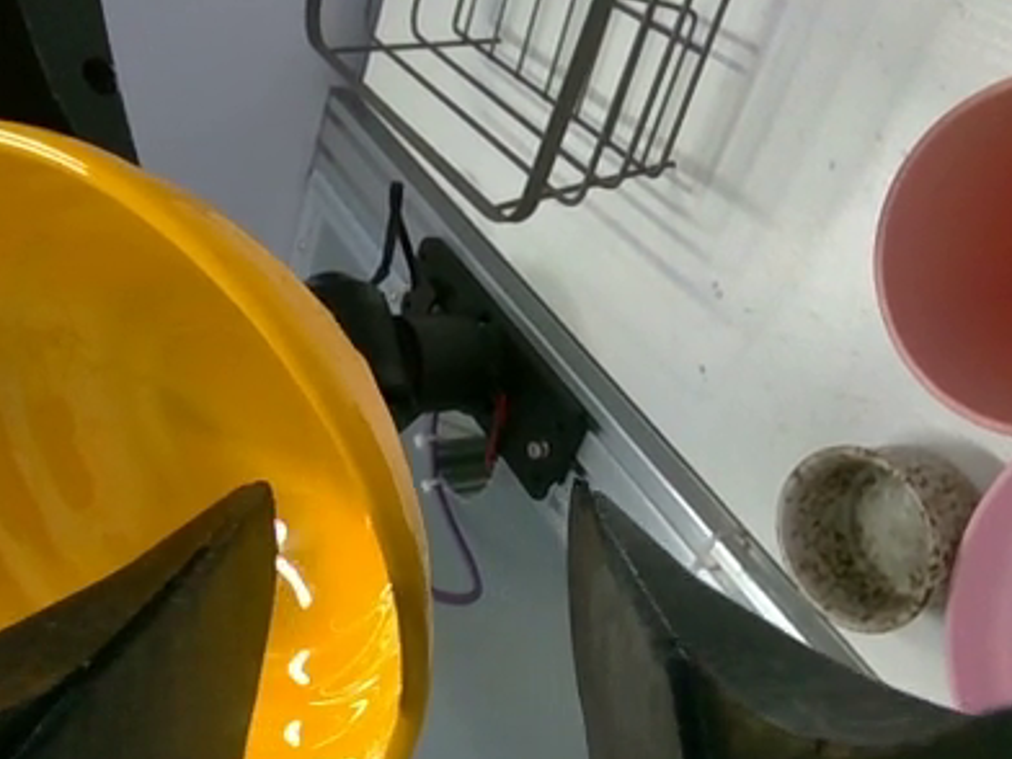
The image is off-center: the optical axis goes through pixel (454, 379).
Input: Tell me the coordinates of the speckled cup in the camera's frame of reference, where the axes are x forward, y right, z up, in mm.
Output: (420, 175, -58)
